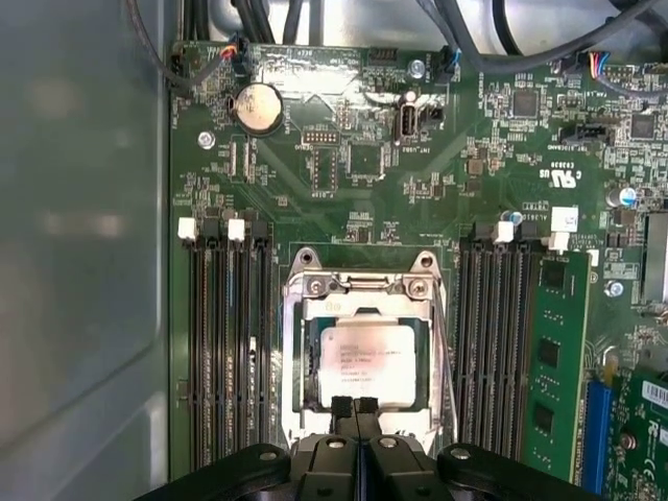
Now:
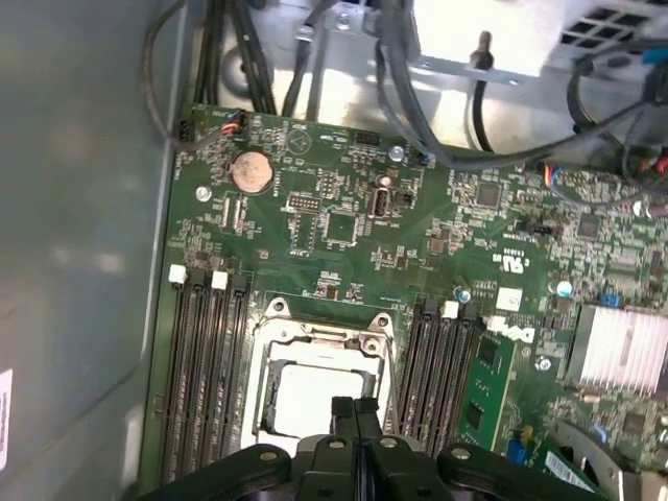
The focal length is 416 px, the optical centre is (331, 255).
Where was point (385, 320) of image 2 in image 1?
[429, 260]
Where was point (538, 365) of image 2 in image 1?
[608, 291]
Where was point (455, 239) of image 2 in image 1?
[495, 158]
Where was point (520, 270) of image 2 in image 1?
[572, 185]
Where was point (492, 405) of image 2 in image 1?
[570, 335]
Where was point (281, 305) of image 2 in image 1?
[308, 257]
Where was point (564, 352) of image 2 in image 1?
[635, 273]
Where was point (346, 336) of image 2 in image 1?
[387, 282]
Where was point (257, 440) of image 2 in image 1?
[300, 419]
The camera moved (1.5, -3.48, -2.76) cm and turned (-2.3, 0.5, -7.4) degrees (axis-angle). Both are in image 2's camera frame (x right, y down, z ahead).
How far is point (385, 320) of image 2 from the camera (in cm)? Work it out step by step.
Same point in image 1: (429, 260)
Lens distortion: small
Without the rotation = (429, 260) rotated by (2.3, -0.5, 7.4) degrees = (425, 256)
Parallax in y = 256 - 320 = -64 px
Pixels from centre = 256 - 255 = 1 px
Depth = (focal length * move down - pixels from centre * move ahead) / parallax = (416 * (-3.48) - 1 * (-2.76)) / (-64) = (-1447.68 - (-2.76)) / (-64) = -1444.92 / (-64) = 22.6 cm
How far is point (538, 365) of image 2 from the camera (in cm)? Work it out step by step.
Same point in image 1: (608, 291)
Lens distortion: small
Without the rotation = (608, 291) rotated by (2.3, -0.5, 7.4) degrees = (596, 309)
Parallax in x = 596 - 538 = 58 px
Pixels from centre = 596 - 331 = 265 px
Depth = (focal length * move right - pixels from centre * move ahead) / parallax = (416 * 1.5 - 265 * (-2.76)) / 58 = (624 - (-731.4)) / 58 = 1355.4 / 58 = 23.4 cm
